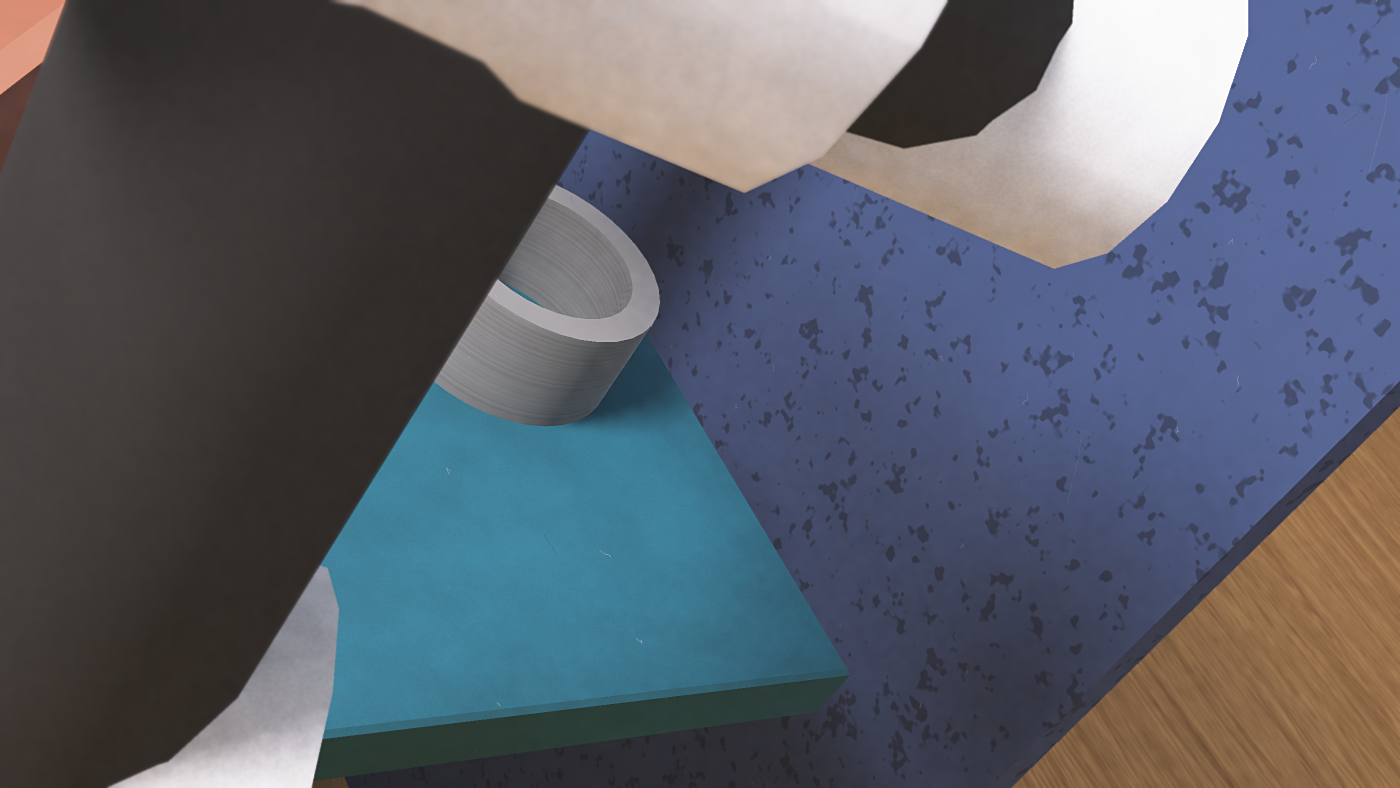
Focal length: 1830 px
Operator: Work out how far point (621, 187) is from the camera's viewpoint. [centimetres]
Robot: It's 109.8cm away.
Operator: Estimate the true distance between point (125, 107) and point (1265, 579). [centimetres]
Robot: I get 216.1cm.
Operator: Work out how far point (420, 430) is from the camera's viewpoint. [centimetres]
Robot: It's 69.1cm away.
Operator: Camera distance of point (1265, 579), in centimetres?
Robot: 225.1cm.
Operator: How far away from the viewer does point (22, 55) sit, in centimetres?
Robot: Around 52.7cm.
Operator: Determine the additional camera distance of point (214, 731) over point (125, 107). [centimetres]
Robot: Roughly 10.5cm.
Operator: dist point (517, 329) to point (420, 430), in centimetres?
Robot: approx 5.3cm
